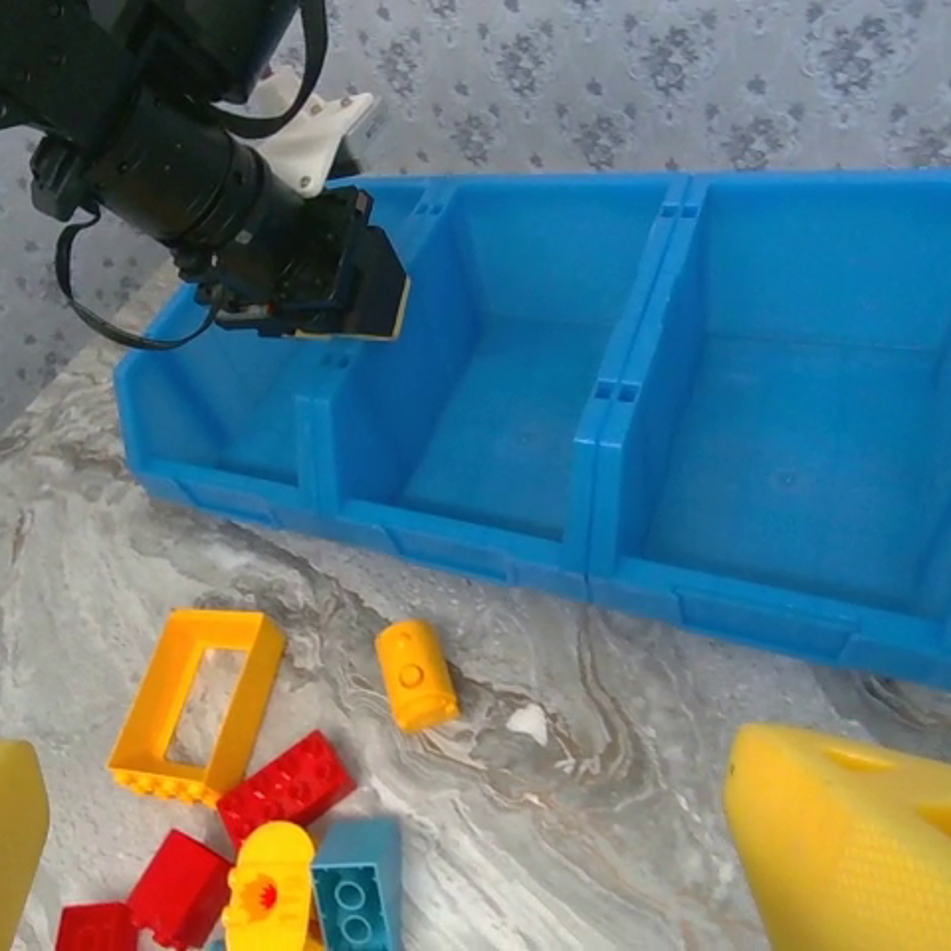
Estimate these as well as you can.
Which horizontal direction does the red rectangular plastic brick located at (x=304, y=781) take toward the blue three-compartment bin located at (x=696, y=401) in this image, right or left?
right
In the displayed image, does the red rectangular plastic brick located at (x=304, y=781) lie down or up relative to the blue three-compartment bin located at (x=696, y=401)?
down
